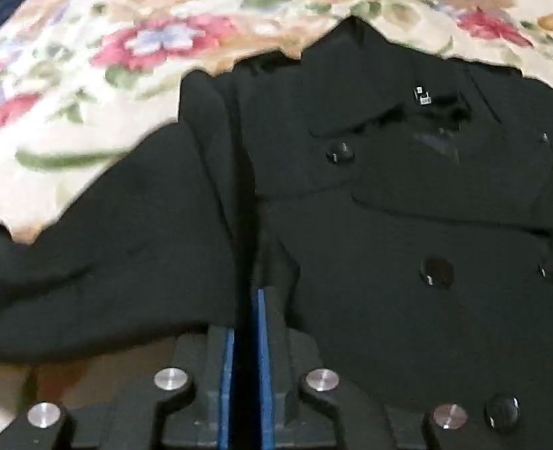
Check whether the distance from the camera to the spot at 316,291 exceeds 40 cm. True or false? false
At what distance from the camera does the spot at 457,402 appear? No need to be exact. 19 cm
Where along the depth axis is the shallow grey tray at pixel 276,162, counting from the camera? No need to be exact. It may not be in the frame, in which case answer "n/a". n/a
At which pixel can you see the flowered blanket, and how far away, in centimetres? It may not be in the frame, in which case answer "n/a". 135,15, 59 cm
